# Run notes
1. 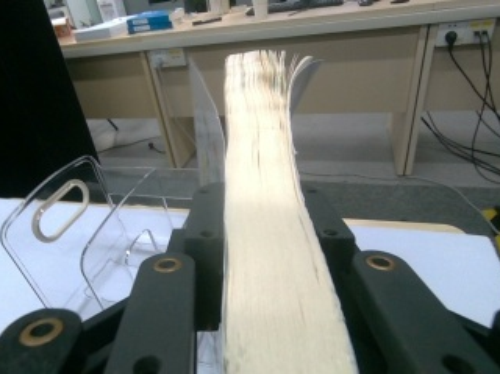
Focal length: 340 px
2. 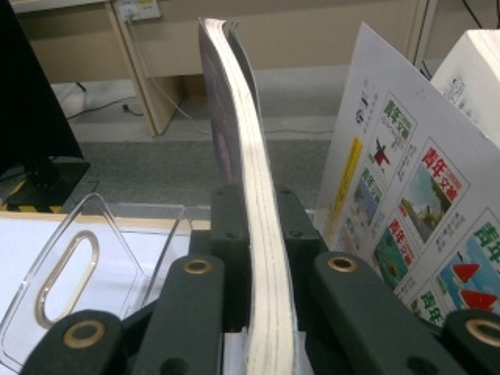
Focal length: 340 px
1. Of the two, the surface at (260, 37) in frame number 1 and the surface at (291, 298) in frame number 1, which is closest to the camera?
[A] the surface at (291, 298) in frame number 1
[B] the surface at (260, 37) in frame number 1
A
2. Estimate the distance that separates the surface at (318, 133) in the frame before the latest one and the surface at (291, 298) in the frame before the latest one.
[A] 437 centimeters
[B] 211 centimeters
B
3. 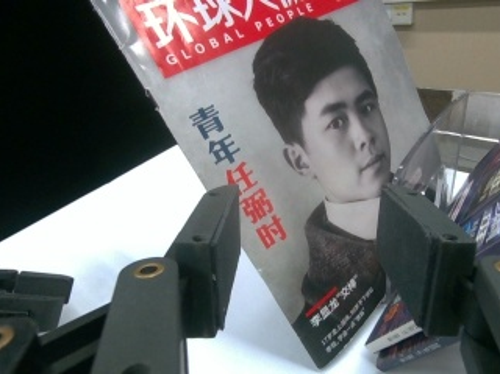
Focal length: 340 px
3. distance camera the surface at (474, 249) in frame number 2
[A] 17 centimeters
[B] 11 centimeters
B
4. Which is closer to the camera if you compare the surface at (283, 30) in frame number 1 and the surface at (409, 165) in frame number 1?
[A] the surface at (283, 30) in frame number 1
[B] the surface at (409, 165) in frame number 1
A
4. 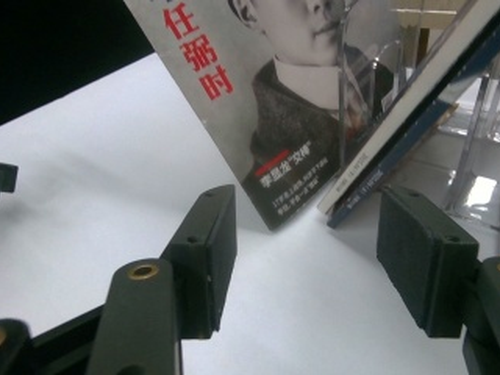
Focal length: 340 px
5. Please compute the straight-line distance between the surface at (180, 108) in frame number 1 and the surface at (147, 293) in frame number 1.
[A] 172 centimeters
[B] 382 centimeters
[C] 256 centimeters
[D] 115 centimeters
A
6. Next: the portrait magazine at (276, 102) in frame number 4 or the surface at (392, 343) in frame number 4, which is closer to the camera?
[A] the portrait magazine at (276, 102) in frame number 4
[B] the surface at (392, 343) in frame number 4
B
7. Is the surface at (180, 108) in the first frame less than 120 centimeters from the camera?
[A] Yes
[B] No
B
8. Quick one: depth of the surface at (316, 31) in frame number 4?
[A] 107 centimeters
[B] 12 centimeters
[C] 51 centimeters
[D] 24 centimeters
D
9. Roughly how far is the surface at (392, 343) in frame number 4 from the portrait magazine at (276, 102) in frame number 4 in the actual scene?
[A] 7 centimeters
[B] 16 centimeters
B
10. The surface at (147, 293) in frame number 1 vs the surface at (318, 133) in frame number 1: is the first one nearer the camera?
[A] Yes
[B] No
A
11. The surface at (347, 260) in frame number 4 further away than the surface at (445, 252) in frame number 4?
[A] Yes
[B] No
A
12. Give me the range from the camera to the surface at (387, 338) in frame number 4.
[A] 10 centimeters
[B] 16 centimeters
B
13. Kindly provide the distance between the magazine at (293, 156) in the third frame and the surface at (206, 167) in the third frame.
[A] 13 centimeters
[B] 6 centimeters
B
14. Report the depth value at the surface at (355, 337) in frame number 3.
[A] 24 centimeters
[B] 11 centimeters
A
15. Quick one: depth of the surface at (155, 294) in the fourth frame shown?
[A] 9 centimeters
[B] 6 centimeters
B
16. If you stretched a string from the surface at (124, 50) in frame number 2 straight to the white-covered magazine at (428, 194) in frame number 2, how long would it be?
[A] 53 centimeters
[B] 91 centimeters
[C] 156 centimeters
C
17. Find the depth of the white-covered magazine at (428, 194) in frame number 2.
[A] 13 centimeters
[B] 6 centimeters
A
